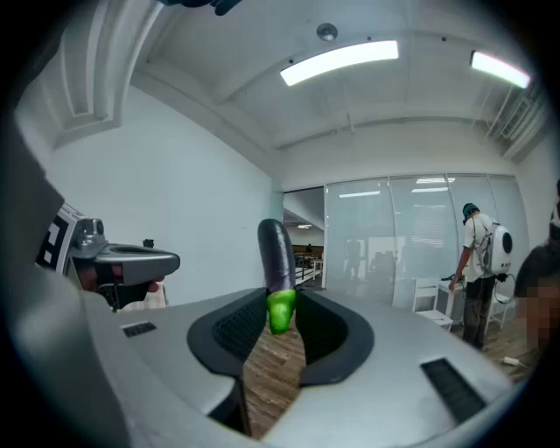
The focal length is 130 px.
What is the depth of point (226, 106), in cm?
170.1
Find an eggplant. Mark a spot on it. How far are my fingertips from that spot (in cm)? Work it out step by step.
Where the fingertips would meet: pixel (272, 283), depth ≈ 10.7 cm
Eggplant: pixel (276, 251), depth ≈ 13.0 cm
Ahead = object depth - fingertip depth = 13.0 - 10.7 = 2.3 cm
Right of the fingertips ≈ 0.3 cm
Down from the fingertips ≈ -2.3 cm
Total distance = sqrt(ahead^2 + right^2 + down^2) = sqrt(2.3^2 + 0.3^2 + (-2.3)^2) = 3.3 cm
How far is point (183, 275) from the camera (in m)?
1.161
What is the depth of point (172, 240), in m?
1.107
